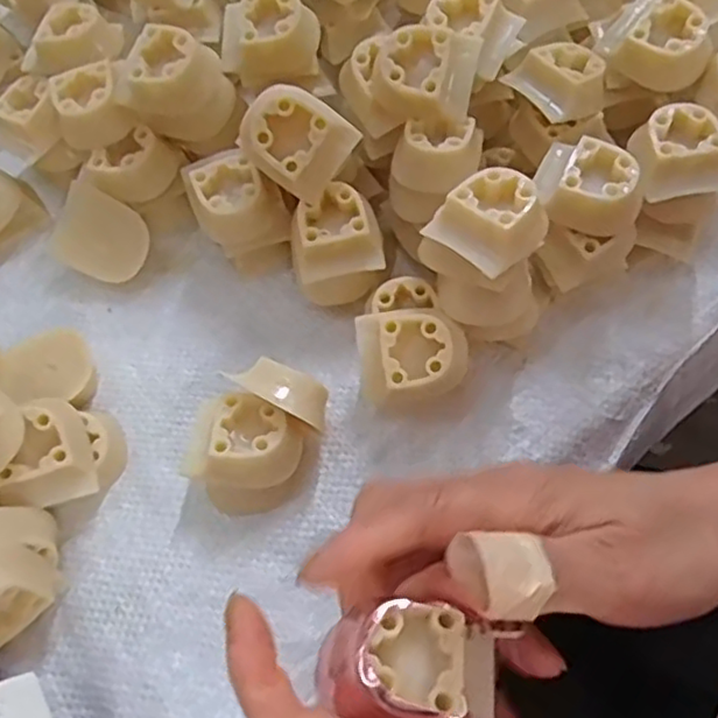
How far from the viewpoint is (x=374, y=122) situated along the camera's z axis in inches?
13.13

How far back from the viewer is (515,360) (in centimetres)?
33.1

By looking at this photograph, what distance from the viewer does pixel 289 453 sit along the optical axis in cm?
29.5

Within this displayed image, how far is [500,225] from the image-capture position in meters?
0.268

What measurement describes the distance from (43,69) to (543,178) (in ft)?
0.831

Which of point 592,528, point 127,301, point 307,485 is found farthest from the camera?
point 127,301

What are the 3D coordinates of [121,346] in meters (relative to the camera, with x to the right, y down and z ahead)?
(-0.116, -0.006, 0.344)

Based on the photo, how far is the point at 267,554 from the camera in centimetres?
29.6

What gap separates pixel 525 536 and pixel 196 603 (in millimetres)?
152

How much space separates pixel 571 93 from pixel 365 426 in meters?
0.175

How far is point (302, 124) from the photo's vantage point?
297mm

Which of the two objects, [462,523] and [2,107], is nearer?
[462,523]

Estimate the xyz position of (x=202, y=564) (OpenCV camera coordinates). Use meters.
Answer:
(-0.065, 0.086, 0.294)

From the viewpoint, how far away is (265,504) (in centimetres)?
30.4

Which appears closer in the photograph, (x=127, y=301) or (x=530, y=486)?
(x=530, y=486)

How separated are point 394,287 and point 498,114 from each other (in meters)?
0.122

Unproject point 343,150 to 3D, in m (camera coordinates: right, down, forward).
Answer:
(-0.007, -0.092, 0.312)

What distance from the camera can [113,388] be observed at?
0.335m

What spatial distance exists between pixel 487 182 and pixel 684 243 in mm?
114

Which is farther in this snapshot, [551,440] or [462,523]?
[551,440]

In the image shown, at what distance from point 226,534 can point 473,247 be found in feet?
0.517

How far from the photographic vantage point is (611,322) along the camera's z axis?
33.3 cm

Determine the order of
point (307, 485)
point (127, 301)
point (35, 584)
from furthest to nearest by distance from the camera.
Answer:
point (127, 301) > point (307, 485) > point (35, 584)
